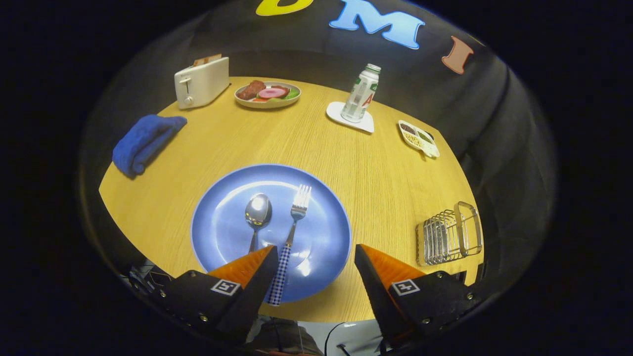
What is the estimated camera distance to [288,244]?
19.1 cm

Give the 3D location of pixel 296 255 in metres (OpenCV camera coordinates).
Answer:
(-0.031, 0.105, 0.189)

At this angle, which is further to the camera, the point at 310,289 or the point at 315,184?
the point at 315,184

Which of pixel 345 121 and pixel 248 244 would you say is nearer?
pixel 248 244

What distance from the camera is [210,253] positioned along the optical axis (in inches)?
5.92

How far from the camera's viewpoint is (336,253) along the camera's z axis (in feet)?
0.623

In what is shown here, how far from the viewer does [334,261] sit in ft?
0.596

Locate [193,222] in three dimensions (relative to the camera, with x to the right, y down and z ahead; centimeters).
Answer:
(-16.2, 5.6, 15.4)

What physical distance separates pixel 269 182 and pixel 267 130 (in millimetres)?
167

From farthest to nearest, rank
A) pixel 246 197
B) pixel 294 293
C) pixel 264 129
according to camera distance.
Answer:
pixel 264 129
pixel 246 197
pixel 294 293

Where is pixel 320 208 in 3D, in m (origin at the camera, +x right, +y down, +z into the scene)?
(0.000, 0.040, 0.232)

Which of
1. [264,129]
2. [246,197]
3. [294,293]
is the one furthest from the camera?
[264,129]

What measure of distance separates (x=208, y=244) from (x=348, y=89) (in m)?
0.758

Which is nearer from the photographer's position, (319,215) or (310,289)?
(310,289)

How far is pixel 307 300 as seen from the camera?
0.158 m

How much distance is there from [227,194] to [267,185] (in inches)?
2.44

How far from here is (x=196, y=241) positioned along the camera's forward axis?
0.145 m

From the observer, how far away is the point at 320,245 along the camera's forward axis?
0.201 metres

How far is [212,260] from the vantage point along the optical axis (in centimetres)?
14.5

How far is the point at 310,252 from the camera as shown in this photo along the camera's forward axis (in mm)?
195

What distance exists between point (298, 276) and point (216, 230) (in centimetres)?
12.7

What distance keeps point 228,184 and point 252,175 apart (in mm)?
39
